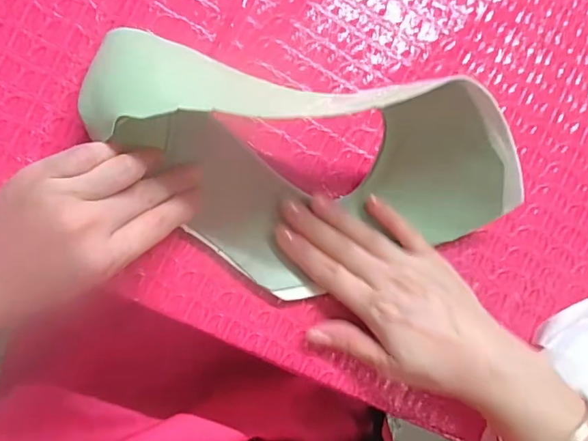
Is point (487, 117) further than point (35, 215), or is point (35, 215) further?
point (487, 117)

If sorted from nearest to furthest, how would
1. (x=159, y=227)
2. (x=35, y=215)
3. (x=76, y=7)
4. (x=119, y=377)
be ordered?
(x=35, y=215) < (x=159, y=227) < (x=76, y=7) < (x=119, y=377)

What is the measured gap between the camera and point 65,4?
0.267m

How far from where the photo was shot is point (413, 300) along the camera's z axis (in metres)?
0.280

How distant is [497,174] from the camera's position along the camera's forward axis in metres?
0.291

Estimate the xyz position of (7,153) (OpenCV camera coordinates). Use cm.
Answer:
(-16.3, -3.8, 25.7)

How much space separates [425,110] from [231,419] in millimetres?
283

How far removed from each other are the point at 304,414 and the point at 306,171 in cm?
23.3

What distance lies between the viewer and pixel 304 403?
42.3cm

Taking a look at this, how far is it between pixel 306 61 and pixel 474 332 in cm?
19.2

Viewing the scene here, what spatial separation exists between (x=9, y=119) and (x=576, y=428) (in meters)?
0.354

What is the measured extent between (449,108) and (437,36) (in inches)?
3.27

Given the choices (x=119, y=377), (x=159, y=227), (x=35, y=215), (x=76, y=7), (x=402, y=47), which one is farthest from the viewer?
(x=119, y=377)

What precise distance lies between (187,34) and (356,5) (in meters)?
0.113

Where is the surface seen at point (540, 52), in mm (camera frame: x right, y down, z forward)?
(169, -116, 344)

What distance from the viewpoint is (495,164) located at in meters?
0.288

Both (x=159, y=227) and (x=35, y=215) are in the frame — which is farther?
(x=159, y=227)

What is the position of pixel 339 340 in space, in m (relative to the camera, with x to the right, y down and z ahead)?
(0.027, 0.072, 0.288)

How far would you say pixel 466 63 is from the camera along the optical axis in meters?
0.329

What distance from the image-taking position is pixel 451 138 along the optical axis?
10.98 inches

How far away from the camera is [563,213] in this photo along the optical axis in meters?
0.345

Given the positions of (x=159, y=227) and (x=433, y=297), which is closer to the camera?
(x=159, y=227)

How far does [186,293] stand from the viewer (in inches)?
11.07
